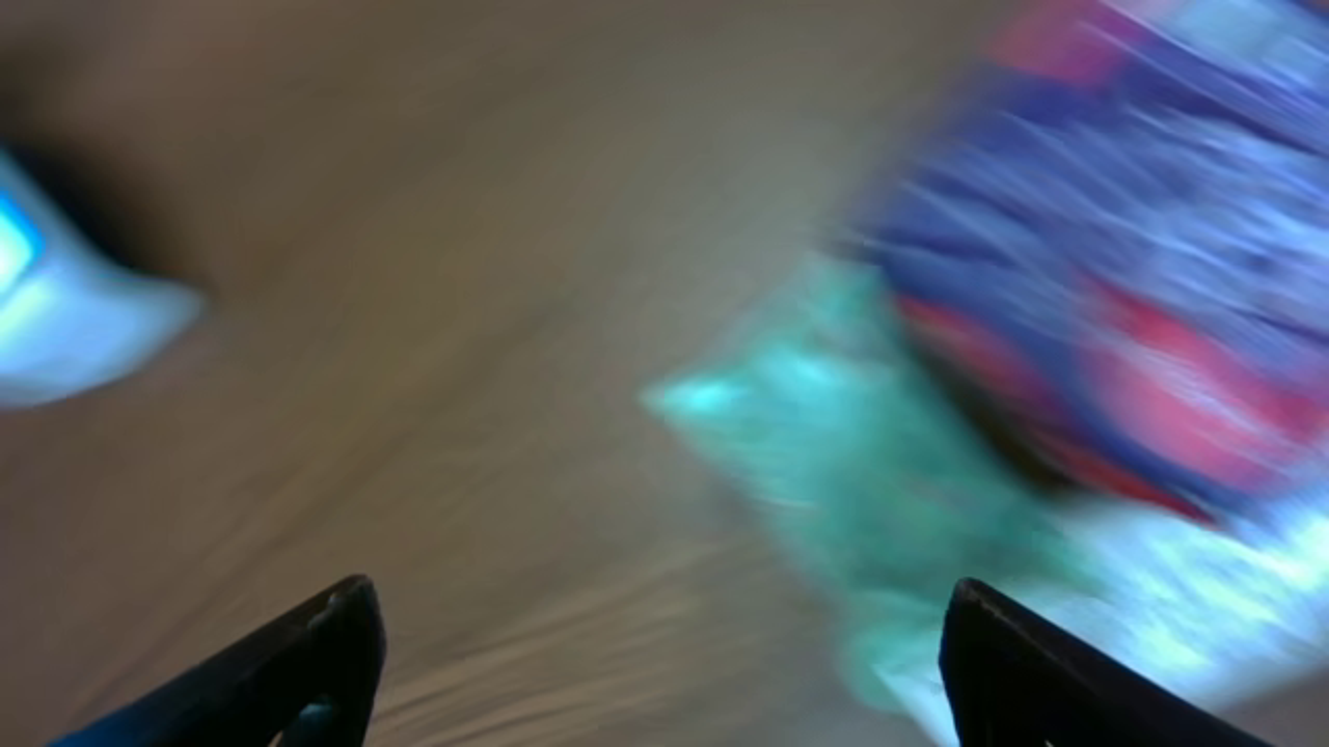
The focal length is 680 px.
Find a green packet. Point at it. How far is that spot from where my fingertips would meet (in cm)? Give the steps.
Where the fingertips would meet: pixel (657, 617), depth: about 9.5 cm
Green packet: pixel (810, 407), depth: about 25.0 cm
Forward = object depth - fingertip depth = 25.0 - 9.5 = 15.5 cm
Right of the fingertips: about 5.7 cm
Down from the fingertips: about -2.1 cm
Total distance = sqrt(forward^2 + right^2 + down^2) = sqrt(15.5^2 + 5.7^2 + (-2.1)^2) = 16.6 cm
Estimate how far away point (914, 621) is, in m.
0.244
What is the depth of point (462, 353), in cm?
28.5
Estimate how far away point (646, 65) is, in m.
0.259
